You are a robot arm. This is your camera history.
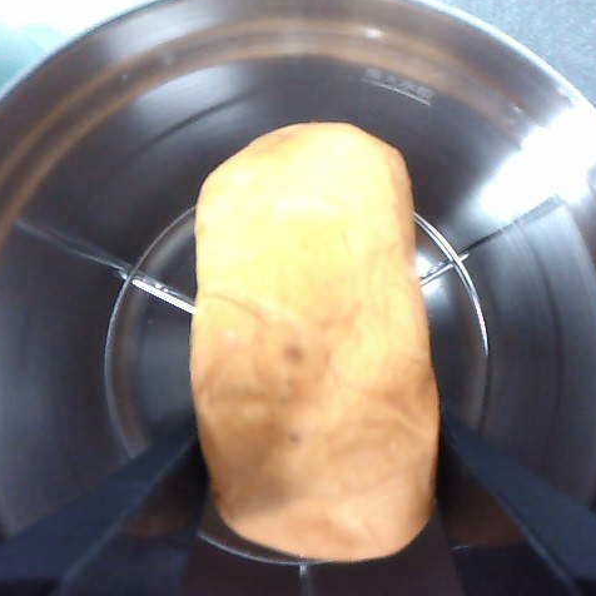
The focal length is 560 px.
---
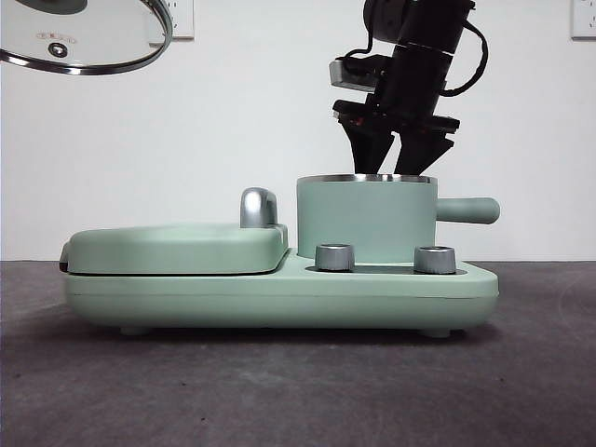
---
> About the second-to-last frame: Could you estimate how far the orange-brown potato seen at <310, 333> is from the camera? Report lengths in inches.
3.8 in
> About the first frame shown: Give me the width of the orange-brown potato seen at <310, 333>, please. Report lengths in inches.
1.7 in
